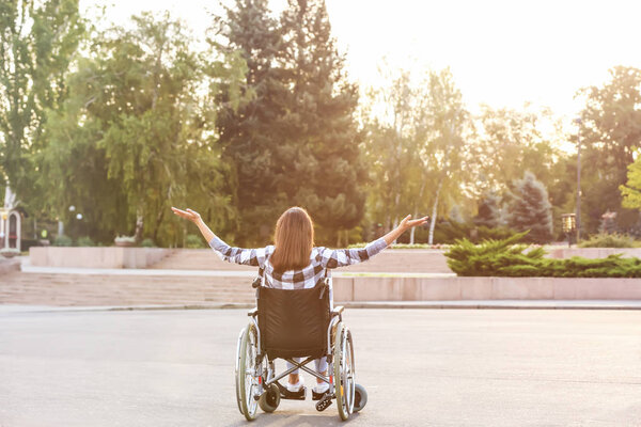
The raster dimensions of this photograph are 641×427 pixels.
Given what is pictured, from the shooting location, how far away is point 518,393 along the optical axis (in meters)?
8.63

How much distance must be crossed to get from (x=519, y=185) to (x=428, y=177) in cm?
644

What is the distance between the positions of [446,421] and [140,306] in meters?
18.6

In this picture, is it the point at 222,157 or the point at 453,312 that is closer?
the point at 453,312

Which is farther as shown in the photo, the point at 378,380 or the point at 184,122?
the point at 184,122

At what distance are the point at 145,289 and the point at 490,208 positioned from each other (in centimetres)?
4593

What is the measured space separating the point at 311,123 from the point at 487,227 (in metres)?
17.5

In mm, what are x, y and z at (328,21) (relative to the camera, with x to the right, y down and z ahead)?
(506, -12104, 61531)

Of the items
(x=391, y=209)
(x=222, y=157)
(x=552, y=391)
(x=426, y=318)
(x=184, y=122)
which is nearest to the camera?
(x=552, y=391)

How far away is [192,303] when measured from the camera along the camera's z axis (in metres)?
26.3

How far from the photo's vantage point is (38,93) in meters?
52.7

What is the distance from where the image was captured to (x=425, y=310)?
23.7 m

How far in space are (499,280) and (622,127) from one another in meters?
57.4

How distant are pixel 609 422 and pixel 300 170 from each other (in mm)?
49164

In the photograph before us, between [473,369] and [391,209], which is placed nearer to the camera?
[473,369]

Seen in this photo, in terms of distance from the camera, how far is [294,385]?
741cm

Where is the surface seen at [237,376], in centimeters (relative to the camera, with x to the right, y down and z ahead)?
(-57, 111, 667)

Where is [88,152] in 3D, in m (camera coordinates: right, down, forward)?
(-10.32, -2.73, 43.31)

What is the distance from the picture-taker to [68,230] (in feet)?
154

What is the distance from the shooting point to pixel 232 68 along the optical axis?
156 feet

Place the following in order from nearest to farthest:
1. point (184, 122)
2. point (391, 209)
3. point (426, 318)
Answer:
point (426, 318) < point (184, 122) < point (391, 209)

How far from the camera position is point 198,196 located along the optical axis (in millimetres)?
45750

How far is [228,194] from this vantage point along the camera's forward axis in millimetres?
54500
